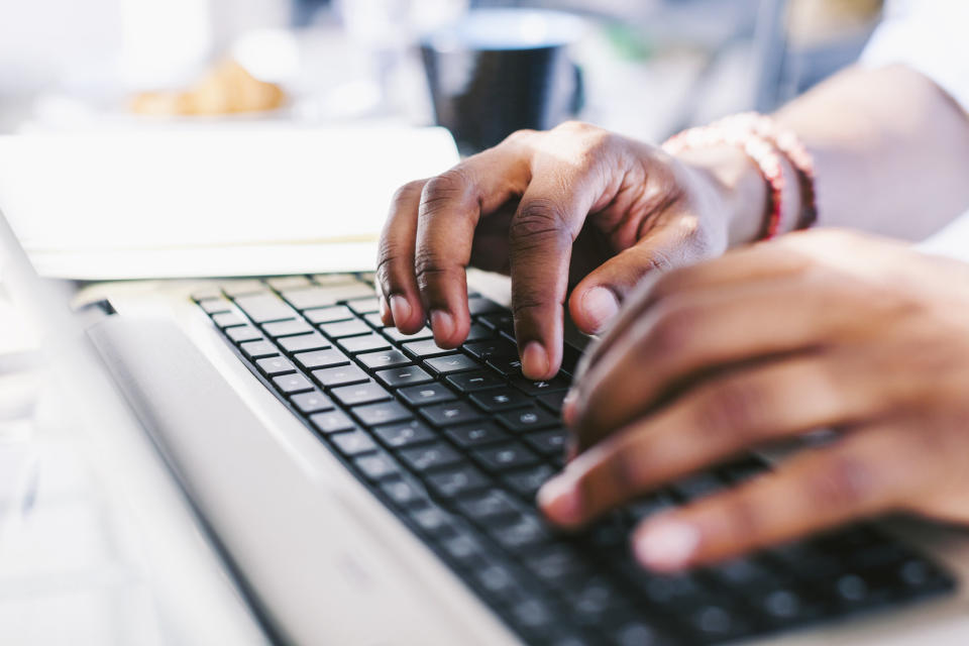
* **depth of the spot at [904, 357]:** 330 mm
* **the black mug at [502, 74] behind the black key at [506, 456] (depth):** 395 mm
* **viewer distance to the spot at [849, 207]:** 699 mm
* **the black key at [506, 456] / the spot at [849, 207] distance:** 398 mm
* **Euclidean distance the black mug at [502, 74] to the spot at [109, 427]:** 443 mm
* **the spot at [338, 521] depth estimate:** 332 mm
* **the spot at [109, 427] depth estimate:** 371 mm
